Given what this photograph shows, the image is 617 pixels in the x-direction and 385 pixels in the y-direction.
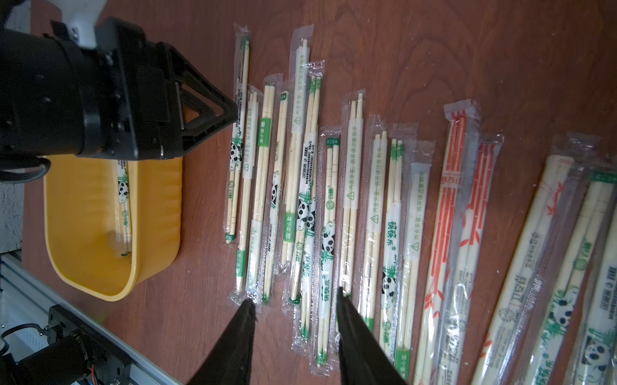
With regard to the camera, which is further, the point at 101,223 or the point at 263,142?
the point at 101,223

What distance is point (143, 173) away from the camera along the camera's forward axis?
20.4 centimetres

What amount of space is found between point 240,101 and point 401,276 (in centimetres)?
21.6

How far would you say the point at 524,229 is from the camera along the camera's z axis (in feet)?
0.495

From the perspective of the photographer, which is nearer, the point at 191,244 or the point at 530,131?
the point at 530,131

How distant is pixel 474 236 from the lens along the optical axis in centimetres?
15.9

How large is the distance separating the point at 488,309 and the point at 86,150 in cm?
28.8

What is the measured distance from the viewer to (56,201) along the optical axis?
0.857ft

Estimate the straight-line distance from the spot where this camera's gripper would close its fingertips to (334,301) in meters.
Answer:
0.119

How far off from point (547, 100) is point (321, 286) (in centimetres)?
21.1

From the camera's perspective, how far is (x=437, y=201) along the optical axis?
172 mm

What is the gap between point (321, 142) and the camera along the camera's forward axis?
7.89 inches

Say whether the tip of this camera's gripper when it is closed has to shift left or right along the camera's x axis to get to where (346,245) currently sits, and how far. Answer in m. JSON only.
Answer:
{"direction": "right", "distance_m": 0.041}

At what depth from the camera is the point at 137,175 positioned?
198 mm

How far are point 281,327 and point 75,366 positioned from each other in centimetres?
34.2

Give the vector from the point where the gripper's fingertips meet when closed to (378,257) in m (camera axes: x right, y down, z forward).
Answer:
(0.066, 0.002, 0.090)

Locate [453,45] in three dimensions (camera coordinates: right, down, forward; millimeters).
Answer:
(116, -102, 163)

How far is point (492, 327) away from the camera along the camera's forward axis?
0.158 m

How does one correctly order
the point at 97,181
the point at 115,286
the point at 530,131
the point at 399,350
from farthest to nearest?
1. the point at 97,181
2. the point at 115,286
3. the point at 399,350
4. the point at 530,131

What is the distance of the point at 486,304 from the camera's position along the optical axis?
0.163 meters

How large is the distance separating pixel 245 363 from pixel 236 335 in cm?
1.0

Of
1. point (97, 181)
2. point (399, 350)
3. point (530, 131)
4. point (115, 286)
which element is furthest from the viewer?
point (97, 181)

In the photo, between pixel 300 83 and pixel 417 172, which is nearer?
pixel 417 172

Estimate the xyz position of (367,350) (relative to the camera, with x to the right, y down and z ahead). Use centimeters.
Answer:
(2.1, 4.6, 6.7)

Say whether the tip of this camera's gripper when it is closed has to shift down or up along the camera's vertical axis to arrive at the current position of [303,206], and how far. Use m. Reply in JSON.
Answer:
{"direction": "up", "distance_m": 0.037}

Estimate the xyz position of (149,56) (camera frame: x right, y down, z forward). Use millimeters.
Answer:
(-89, -74, 128)

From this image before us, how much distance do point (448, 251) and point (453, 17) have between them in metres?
0.164
